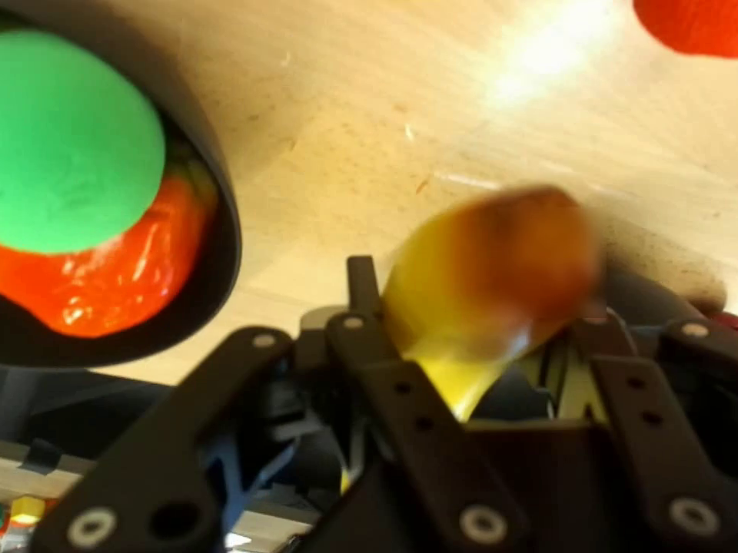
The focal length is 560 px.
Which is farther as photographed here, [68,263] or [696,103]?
[696,103]

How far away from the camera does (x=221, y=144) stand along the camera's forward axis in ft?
0.811

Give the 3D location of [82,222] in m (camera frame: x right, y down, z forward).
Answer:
(-0.076, -0.014, 0.148)

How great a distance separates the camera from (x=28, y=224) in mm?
142

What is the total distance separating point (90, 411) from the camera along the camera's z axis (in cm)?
124.0

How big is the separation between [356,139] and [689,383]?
172 mm

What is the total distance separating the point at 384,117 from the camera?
9.62 inches

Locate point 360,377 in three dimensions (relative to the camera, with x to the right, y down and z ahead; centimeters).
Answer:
(-0.2, 1.8, 9.8)

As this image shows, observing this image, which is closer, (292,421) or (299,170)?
(292,421)

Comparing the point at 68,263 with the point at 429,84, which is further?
the point at 429,84

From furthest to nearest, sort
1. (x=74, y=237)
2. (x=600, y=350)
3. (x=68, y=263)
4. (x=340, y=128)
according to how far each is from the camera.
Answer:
(x=340, y=128) → (x=68, y=263) → (x=74, y=237) → (x=600, y=350)

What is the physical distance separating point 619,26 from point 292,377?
0.197 meters

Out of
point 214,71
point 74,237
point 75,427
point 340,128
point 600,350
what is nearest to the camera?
point 600,350

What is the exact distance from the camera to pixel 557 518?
0.076 meters

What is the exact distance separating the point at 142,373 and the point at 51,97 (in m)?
0.278

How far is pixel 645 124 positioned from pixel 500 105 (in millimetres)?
70

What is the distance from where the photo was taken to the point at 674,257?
336 mm

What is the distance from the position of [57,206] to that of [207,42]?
0.336ft

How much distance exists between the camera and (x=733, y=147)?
0.277 metres

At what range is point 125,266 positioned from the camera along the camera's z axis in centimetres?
19.9

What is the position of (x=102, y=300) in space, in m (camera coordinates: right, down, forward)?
(-0.098, 0.009, 0.205)

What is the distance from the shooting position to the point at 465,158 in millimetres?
266
